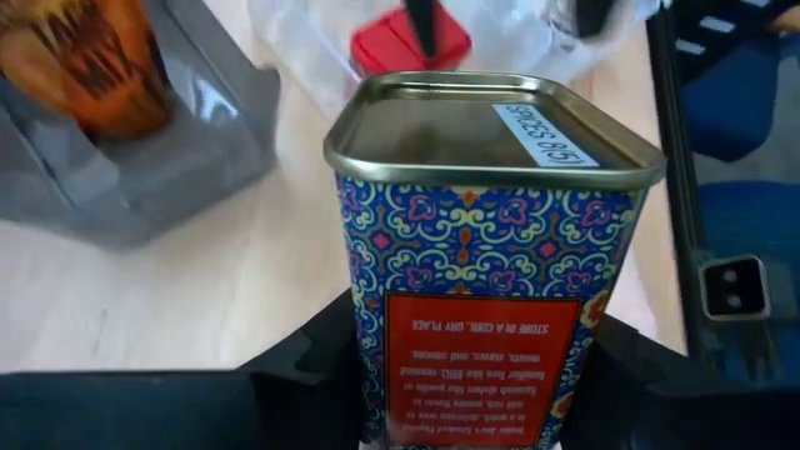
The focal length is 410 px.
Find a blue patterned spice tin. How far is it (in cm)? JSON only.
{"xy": [495, 179], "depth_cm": 5.2}
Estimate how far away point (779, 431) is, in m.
0.039
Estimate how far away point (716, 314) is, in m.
0.300
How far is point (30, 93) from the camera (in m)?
0.201
